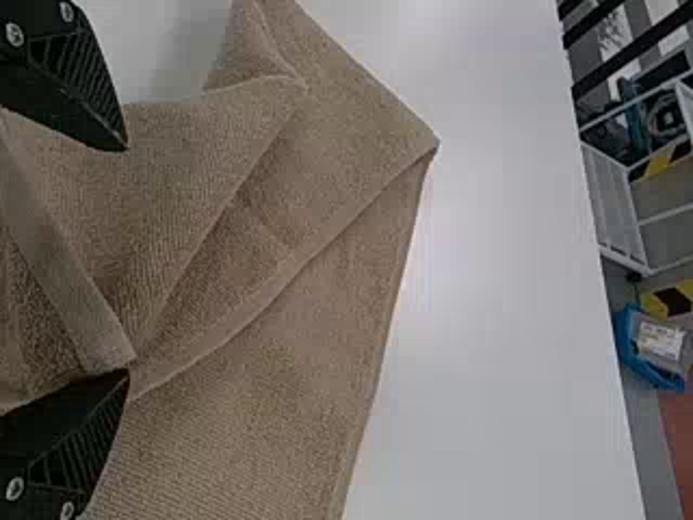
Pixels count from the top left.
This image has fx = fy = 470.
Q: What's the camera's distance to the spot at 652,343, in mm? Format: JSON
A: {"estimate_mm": 1815}
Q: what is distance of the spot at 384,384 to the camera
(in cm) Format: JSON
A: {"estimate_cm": 28.8}
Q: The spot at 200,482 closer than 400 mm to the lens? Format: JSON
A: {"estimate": true}
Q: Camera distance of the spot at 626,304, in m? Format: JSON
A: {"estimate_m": 1.956}
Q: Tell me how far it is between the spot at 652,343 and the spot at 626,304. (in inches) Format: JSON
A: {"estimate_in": 7.6}
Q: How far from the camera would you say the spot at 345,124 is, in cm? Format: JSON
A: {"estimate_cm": 32.3}
